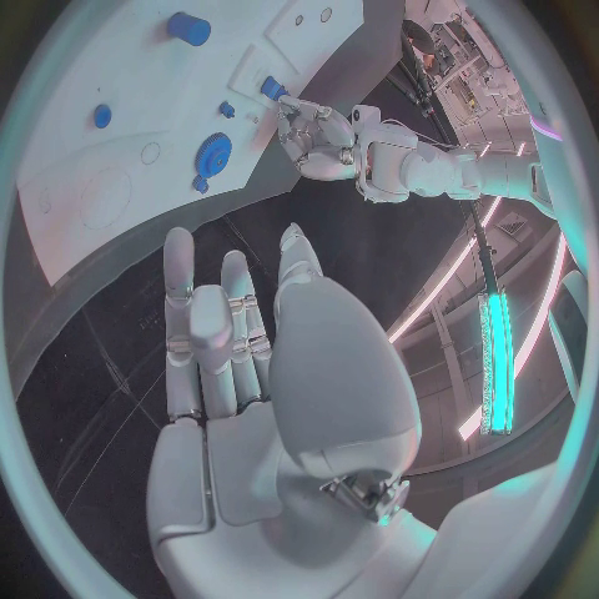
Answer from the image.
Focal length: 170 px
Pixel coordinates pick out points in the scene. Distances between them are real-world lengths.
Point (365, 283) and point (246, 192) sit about nine hundred seventy-four millimetres from each other.
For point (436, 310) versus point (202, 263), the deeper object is point (436, 310).
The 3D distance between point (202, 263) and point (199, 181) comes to five hundred ninety-six millimetres.
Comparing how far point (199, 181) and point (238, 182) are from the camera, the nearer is point (199, 181).
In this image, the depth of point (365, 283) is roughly one thousand one hundred thirty-three millimetres.
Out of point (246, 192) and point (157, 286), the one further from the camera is point (157, 286).
